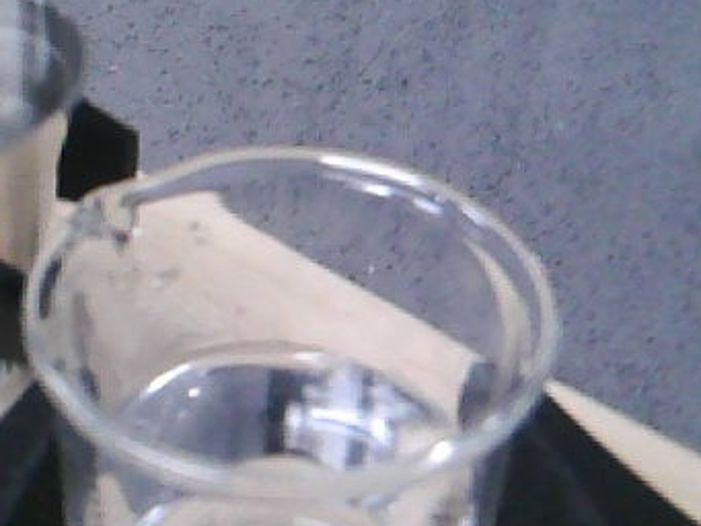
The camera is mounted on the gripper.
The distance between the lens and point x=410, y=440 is 11.9 centimetres.
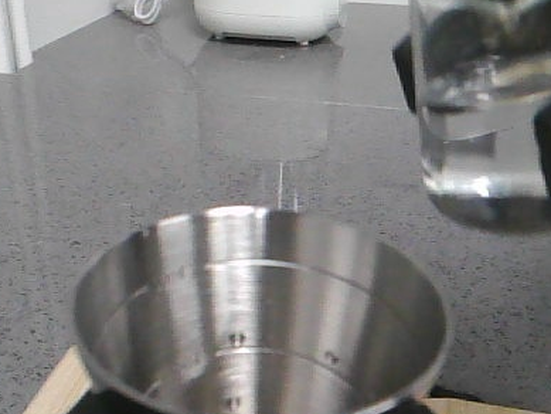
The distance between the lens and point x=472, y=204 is 16.1 centimetres.
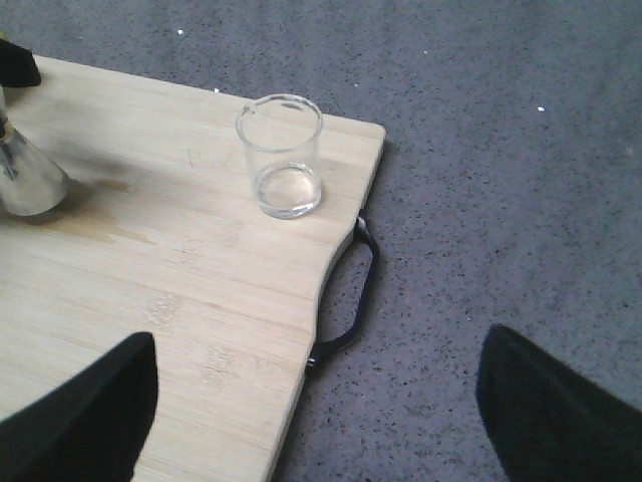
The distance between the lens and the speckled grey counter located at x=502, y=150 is 37.5 centimetres.
